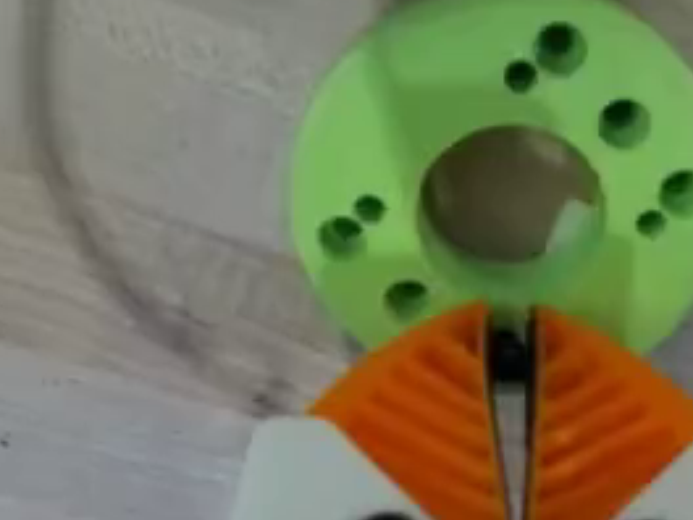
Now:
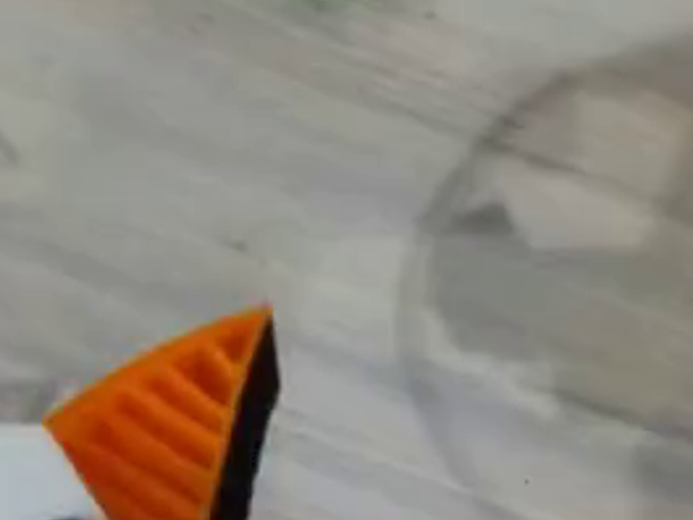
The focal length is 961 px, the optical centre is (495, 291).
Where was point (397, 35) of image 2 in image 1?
hidden
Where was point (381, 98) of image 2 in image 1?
hidden
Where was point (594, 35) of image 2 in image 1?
out of view
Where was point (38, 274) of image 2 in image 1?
out of view
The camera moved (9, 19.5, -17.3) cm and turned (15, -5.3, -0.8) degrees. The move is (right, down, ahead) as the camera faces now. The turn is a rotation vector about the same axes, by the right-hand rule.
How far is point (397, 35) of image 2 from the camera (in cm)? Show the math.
In image 1: hidden, so can't triangulate
Depth by eye ≈ 39.2 cm
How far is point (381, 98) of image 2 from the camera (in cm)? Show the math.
In image 1: hidden, so can't triangulate
Depth by eye ≈ 39.8 cm
